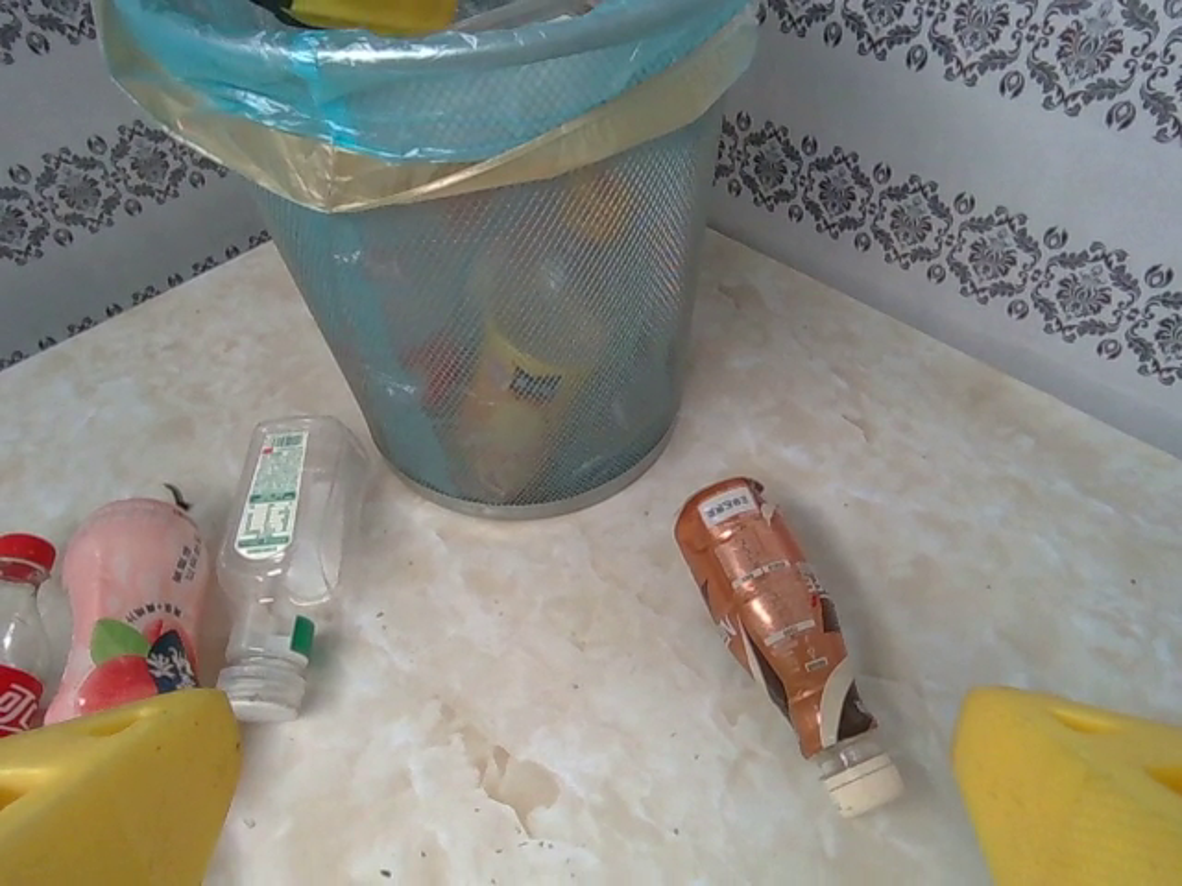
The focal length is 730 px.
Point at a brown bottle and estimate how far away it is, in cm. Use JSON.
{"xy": [769, 604], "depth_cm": 34.6}
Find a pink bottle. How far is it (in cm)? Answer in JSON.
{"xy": [137, 558], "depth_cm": 36.4}
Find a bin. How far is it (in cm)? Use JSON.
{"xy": [482, 198], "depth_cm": 26.5}
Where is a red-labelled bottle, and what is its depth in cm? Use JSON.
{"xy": [26, 554], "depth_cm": 39.7}
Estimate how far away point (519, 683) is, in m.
0.380
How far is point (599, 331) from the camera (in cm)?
34.8
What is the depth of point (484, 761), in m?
0.355
